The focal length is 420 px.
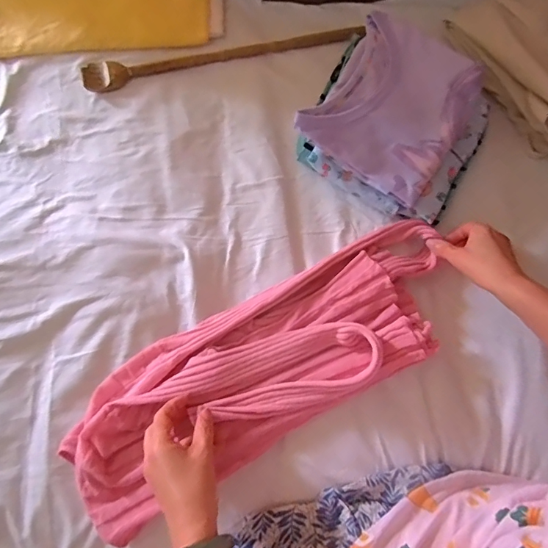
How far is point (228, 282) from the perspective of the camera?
0.57m

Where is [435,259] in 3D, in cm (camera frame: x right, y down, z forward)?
(21.6, -1.9, 56.6)

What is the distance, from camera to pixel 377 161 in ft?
1.85

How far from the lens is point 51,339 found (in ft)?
1.76

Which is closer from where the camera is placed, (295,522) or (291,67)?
(295,522)

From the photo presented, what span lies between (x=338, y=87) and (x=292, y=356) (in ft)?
1.18

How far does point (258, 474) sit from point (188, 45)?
59.4 centimetres

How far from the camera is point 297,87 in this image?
62.5 cm

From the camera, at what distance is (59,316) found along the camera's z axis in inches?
21.28

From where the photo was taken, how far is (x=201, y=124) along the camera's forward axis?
0.61m

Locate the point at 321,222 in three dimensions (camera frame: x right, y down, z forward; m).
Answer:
(0.066, -0.071, 0.590)

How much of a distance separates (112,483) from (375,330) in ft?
1.17

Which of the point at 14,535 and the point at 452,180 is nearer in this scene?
the point at 14,535

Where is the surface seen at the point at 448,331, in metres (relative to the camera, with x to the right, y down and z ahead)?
(0.227, 0.075, 0.550)

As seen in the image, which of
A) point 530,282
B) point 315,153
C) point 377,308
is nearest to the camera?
point 530,282

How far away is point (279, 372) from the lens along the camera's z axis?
51.2cm

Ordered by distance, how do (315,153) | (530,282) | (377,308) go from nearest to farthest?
(530,282), (377,308), (315,153)

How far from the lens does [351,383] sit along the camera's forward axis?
49.1 centimetres

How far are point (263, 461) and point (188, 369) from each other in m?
0.14

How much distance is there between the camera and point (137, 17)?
622mm

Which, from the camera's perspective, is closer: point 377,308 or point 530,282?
point 530,282

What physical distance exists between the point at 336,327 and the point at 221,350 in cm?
14.4

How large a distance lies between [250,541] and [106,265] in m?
0.37
